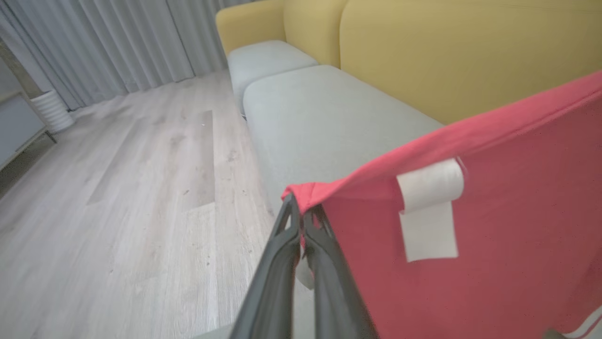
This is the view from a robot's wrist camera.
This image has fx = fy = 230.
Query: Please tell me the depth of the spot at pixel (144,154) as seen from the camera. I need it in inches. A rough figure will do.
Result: 62 inches.
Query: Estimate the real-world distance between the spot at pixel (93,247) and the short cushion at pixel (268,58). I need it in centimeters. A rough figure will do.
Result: Close to 147 centimeters.
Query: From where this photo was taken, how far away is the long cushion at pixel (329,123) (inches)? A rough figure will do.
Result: Depth: 30 inches.
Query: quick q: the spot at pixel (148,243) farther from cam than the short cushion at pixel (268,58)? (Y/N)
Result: N.
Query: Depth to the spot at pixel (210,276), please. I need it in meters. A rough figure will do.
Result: Roughly 0.81 meters.
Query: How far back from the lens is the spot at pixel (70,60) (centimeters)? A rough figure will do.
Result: Close to 255 centimeters.
